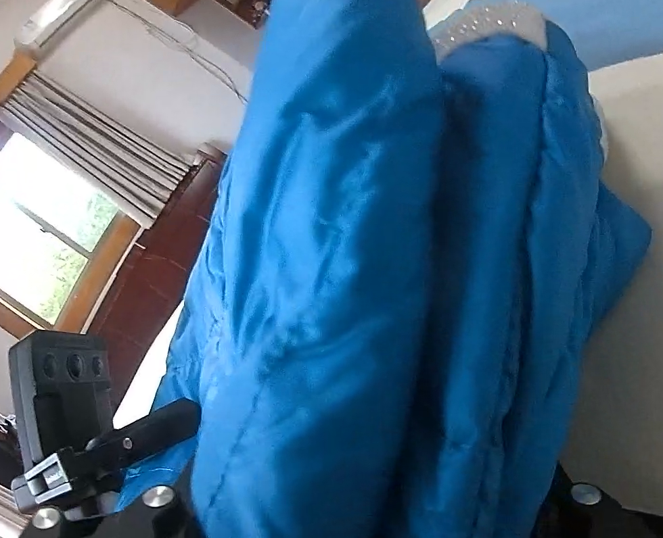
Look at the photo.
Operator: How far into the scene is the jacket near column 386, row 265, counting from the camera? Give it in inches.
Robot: About 2.7 inches from the camera.
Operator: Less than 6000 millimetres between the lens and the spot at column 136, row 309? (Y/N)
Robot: Y.
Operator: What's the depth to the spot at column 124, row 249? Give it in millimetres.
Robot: The depth is 2409 millimetres.
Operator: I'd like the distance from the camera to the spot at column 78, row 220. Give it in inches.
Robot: Estimated at 93.5 inches.
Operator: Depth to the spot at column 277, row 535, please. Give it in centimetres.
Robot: The spot at column 277, row 535 sits about 6.1 centimetres away.
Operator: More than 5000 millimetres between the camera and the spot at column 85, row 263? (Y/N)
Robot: N.
